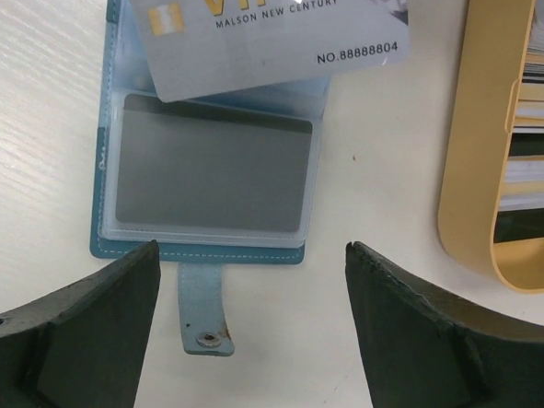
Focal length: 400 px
Input: What's the distance between the gripper's fingertips and the white credit card at (237, 36)? No need to be exact. Reply in plain English.
Output: 3 in from the fingertips.
